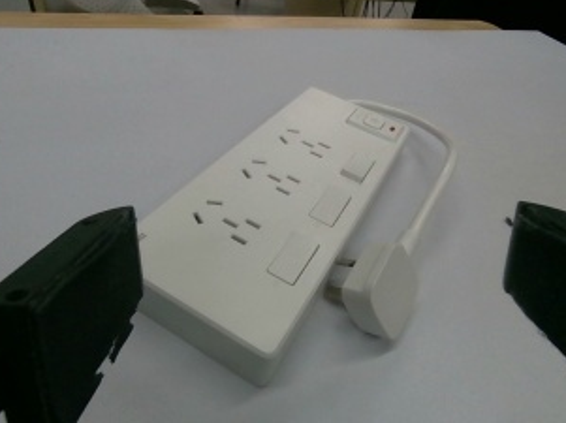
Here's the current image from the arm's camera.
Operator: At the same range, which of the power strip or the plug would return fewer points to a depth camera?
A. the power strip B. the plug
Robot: B. the plug
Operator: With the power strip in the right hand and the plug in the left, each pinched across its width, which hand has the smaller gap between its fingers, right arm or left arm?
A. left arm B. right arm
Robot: A. left arm
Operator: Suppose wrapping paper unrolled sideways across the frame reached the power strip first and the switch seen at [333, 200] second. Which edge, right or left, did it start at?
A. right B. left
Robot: B. left
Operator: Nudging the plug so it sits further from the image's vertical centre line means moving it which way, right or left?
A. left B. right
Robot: B. right
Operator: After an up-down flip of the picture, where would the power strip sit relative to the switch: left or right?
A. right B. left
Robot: B. left
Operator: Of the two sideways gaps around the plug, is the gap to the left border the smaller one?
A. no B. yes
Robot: A. no
